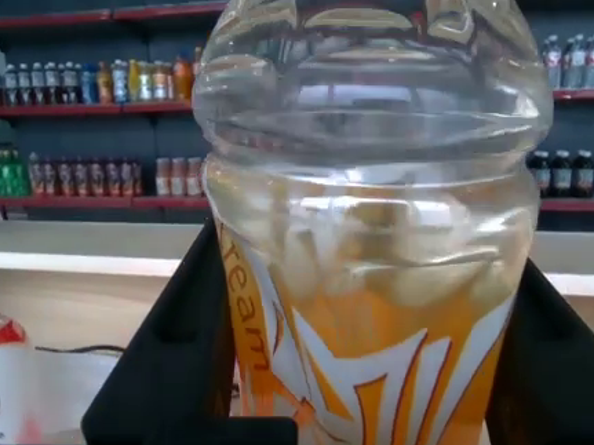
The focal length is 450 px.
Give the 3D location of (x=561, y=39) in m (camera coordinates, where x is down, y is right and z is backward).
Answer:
(-0.651, 0.941, -1.562)

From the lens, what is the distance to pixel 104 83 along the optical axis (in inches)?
70.73

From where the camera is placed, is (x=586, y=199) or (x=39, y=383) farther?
(x=586, y=199)

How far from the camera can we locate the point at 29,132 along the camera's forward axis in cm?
194.6

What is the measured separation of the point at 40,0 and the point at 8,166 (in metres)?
0.650

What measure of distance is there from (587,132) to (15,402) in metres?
1.954

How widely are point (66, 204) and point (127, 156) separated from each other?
0.324m

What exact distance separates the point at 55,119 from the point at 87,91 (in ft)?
0.817

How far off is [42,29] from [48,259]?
166.3 centimetres

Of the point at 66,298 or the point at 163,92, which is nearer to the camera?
the point at 66,298

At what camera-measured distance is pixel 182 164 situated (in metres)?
1.907

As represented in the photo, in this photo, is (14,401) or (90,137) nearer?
(14,401)

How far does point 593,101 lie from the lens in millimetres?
1656

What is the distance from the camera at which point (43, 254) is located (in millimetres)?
473

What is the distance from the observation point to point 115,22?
65.77 inches

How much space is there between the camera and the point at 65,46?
188.7 centimetres

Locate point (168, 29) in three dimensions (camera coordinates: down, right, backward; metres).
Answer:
(-0.729, -0.477, -1.732)

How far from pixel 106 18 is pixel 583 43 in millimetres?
1687

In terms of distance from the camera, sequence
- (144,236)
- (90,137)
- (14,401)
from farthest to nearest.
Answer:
(90,137)
(144,236)
(14,401)

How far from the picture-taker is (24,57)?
6.392ft

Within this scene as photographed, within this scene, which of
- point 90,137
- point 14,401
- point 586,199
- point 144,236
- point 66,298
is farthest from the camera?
point 90,137

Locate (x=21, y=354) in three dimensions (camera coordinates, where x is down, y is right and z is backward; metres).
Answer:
(0.093, -0.193, -0.329)

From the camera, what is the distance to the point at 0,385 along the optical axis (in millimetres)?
315
